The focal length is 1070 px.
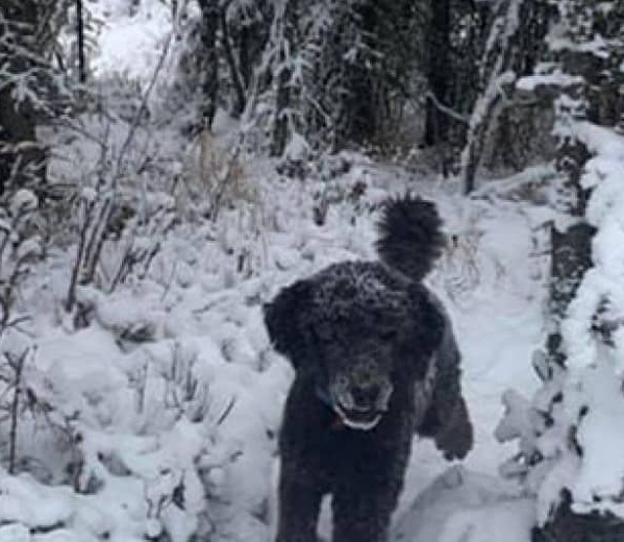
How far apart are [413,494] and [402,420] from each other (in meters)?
0.87

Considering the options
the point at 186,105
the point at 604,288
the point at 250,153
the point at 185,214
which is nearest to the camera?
the point at 604,288

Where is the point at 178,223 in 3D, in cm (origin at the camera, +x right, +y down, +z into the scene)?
(-101, -36, 809)

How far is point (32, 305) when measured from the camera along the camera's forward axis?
20.0 feet

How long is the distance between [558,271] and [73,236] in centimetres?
421

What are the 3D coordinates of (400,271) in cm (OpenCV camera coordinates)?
(43, 1, 518)

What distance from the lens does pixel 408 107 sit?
1529 cm

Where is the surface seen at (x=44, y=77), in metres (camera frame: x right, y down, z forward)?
(-1.64, -1.18, 6.58)

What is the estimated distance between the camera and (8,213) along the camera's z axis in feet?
18.7

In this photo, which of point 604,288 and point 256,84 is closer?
point 604,288

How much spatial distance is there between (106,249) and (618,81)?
4.24 meters

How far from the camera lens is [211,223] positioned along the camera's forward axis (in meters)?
8.23

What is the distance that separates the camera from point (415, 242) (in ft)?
17.3

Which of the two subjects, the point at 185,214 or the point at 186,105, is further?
the point at 186,105

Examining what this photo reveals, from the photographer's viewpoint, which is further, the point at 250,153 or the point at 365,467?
the point at 250,153

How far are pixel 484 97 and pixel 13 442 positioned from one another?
2.35m

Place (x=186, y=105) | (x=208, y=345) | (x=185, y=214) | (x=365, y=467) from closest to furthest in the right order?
(x=365, y=467)
(x=208, y=345)
(x=185, y=214)
(x=186, y=105)

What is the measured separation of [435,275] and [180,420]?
12.2ft

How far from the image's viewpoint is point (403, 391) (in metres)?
4.37

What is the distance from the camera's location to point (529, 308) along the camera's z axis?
7.91m

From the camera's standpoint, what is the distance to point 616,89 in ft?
13.2

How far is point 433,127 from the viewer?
14334 mm

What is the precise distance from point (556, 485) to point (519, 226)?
6105mm
